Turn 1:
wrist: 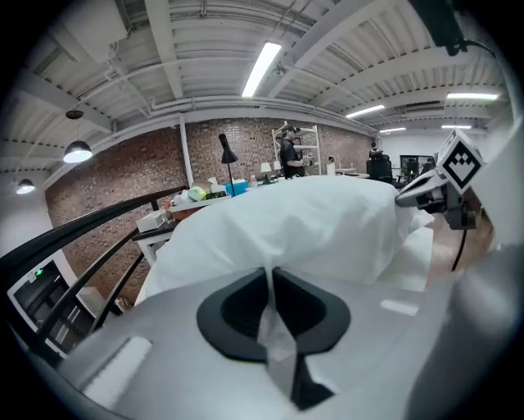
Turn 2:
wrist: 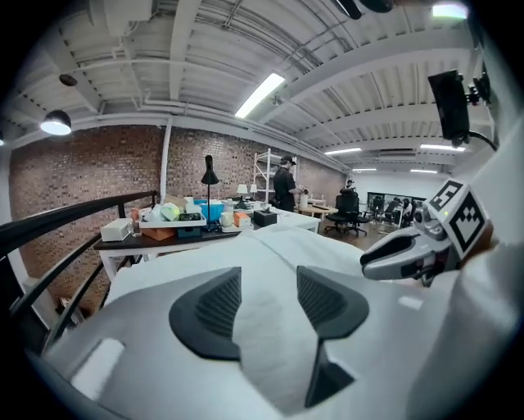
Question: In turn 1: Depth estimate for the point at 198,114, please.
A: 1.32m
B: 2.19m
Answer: B

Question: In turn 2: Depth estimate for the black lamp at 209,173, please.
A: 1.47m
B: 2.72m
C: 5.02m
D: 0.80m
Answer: D

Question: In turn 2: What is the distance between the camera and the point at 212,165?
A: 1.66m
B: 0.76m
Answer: B

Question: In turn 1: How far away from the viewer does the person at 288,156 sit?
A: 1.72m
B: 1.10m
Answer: A

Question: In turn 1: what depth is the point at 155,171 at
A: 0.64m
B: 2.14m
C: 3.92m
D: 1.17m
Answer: B

